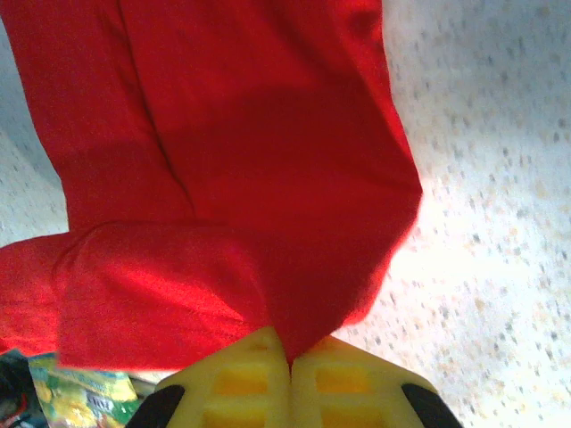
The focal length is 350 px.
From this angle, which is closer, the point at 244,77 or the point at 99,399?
the point at 244,77

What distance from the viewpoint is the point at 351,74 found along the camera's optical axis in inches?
6.02

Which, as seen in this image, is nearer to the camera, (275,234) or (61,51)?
(275,234)

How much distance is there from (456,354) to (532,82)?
13.3cm

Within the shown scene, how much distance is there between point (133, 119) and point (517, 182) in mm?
206

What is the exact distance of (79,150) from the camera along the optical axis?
0.758 feet

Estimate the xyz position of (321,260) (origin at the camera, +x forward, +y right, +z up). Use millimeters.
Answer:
(163, 16, -20)

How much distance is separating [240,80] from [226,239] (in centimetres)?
8.0

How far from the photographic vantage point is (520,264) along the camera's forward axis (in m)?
0.156

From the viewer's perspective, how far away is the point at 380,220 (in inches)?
6.47

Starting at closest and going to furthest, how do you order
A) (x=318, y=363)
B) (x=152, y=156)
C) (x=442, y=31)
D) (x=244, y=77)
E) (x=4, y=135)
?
(x=318, y=363) < (x=442, y=31) < (x=244, y=77) < (x=152, y=156) < (x=4, y=135)

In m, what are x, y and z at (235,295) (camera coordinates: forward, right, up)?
(0.153, -0.023, -0.034)

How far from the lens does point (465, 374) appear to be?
0.183 meters

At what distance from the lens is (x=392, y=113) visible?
0.154 meters

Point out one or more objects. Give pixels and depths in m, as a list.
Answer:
- snack packet (77, 392): 0.298 m
- table (500, 178): 0.149 m

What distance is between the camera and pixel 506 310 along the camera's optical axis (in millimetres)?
165

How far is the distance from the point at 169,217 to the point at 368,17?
0.152 meters

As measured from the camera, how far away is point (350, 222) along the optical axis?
0.169 metres
